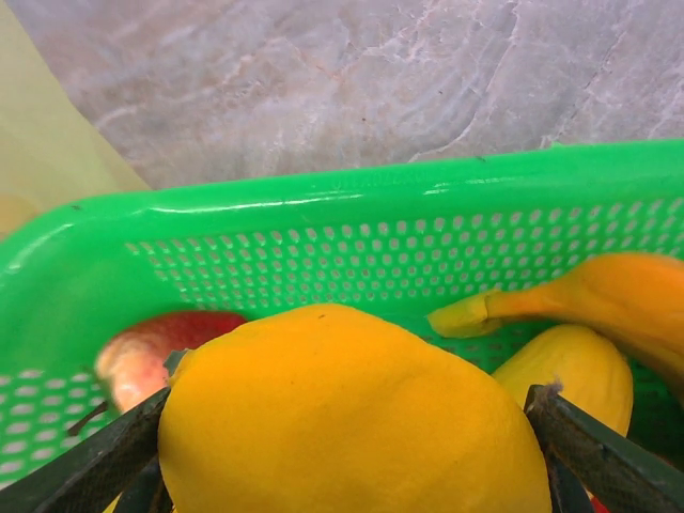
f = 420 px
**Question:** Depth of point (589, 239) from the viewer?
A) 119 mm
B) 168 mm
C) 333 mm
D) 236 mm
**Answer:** B) 168 mm

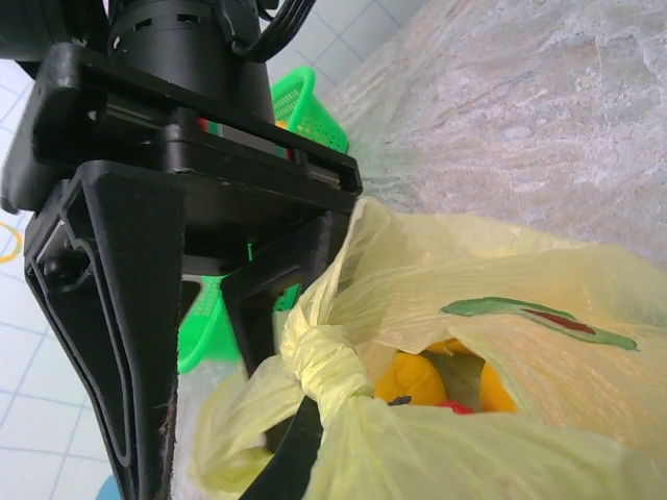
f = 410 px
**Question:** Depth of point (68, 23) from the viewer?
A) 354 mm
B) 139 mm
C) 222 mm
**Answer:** B) 139 mm

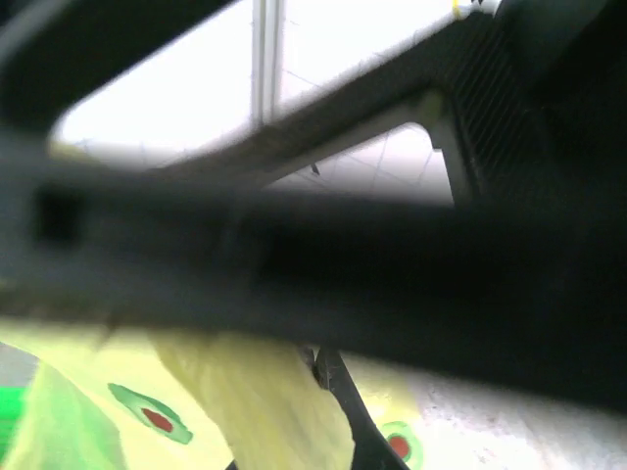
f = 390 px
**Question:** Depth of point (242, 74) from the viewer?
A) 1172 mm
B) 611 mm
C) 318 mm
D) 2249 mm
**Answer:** B) 611 mm

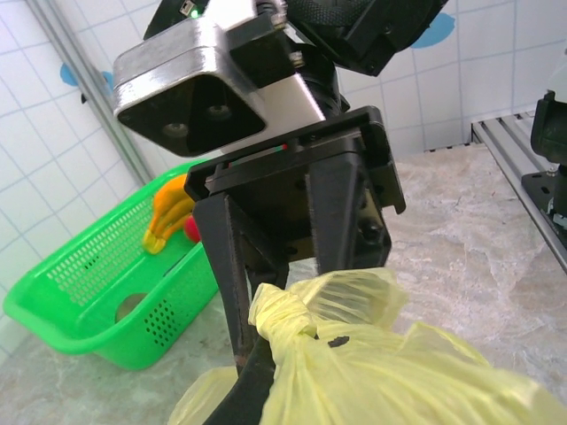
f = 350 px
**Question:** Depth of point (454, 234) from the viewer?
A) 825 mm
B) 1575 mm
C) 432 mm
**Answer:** C) 432 mm

